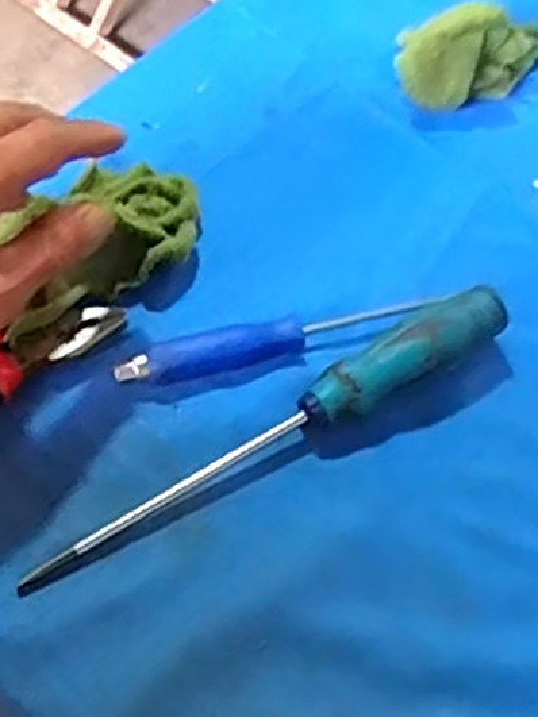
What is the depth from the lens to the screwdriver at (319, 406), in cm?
41.1
